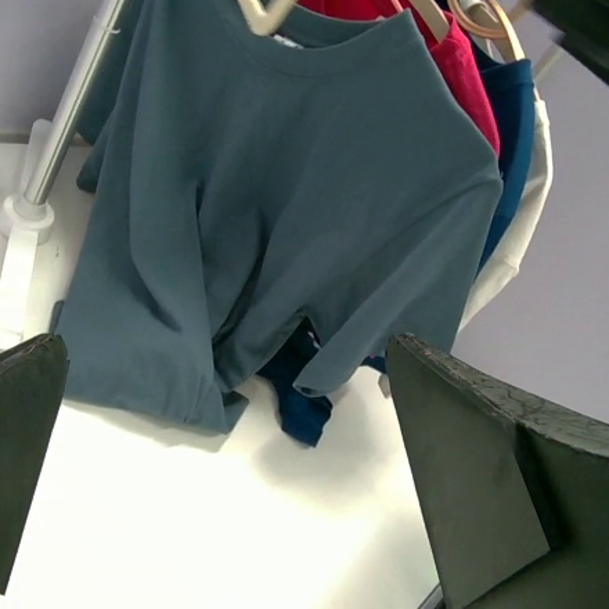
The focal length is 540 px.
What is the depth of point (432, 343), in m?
0.525
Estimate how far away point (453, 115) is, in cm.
43.8
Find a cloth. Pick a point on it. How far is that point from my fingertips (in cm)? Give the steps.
Where the fingertips would meet: pixel (224, 343), depth ≈ 14.9 cm
Cloth: pixel (265, 201), depth ≈ 56.5 cm
Ahead = object depth - fingertip depth = 56.5 - 14.9 = 41.6 cm
Right of the fingertips ≈ 2.5 cm
Down from the fingertips ≈ -10.3 cm
Distance = √(ahead² + right² + down²) = √(41.6² + 2.5² + (-10.3)²) = 42.9 cm
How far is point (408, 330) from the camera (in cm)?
51.8
